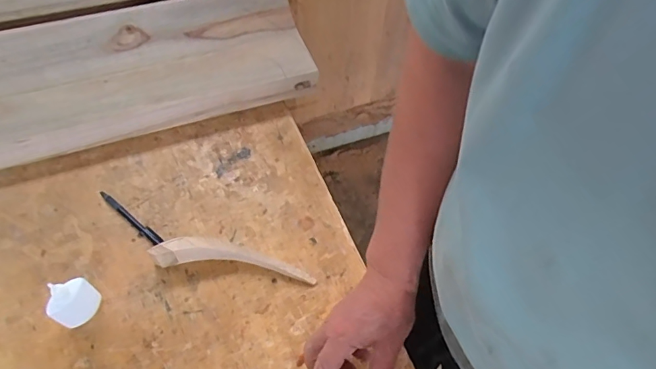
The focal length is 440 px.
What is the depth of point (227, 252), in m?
0.544
